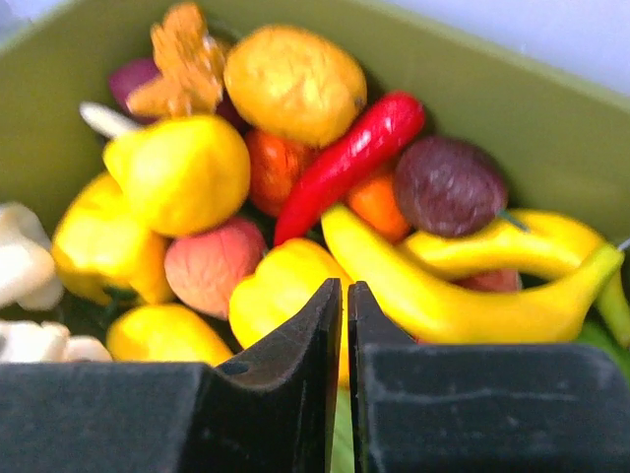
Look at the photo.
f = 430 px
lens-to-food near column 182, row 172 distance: 0.24 metres
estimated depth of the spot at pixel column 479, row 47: 0.19 metres
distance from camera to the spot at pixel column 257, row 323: 0.24 metres
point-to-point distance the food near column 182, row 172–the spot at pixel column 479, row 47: 0.17 metres
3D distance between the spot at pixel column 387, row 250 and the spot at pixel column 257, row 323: 0.08 metres
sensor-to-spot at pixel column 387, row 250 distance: 0.24 metres
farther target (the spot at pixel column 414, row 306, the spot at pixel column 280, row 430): The spot at pixel column 414, row 306
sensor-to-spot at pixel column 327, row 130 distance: 0.24 metres
